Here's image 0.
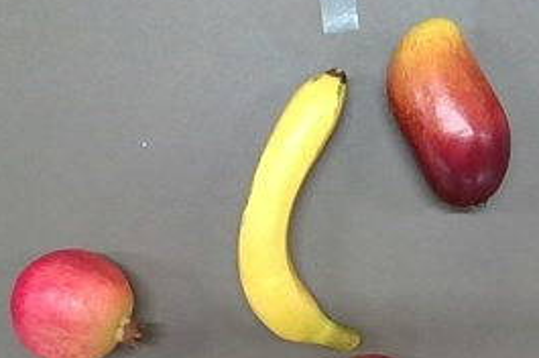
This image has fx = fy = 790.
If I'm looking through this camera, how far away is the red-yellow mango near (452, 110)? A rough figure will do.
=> The camera is 19 in from the red-yellow mango near (452, 110).
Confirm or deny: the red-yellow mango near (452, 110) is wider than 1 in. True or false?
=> true
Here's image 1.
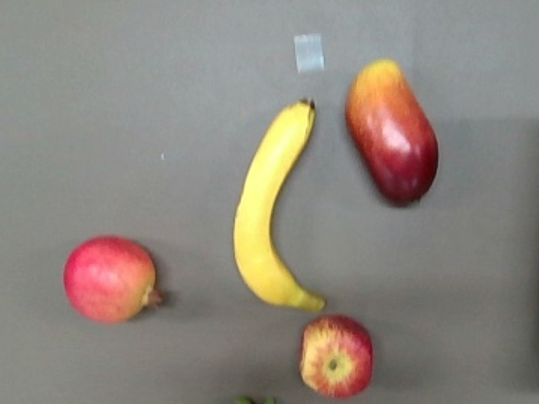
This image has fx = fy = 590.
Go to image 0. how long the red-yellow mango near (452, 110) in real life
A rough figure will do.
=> 5 in, roughly.
